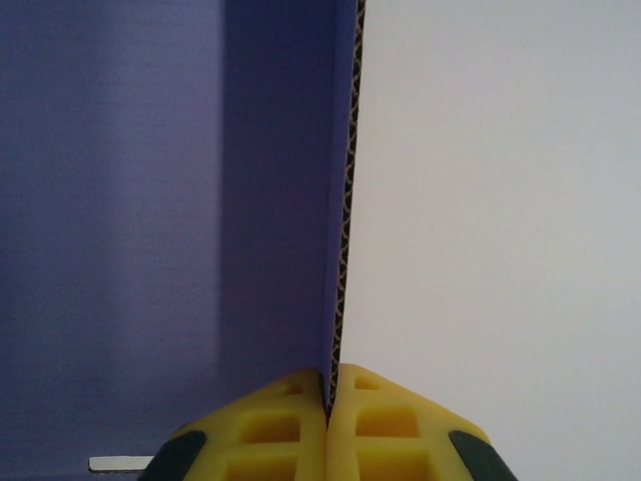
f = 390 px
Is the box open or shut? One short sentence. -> The box is open.
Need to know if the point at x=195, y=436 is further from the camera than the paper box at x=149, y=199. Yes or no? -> No
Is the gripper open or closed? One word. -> Closed
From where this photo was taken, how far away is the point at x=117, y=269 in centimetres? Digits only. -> 9.5
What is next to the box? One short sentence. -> A plain white surface is next to the box, on its right.
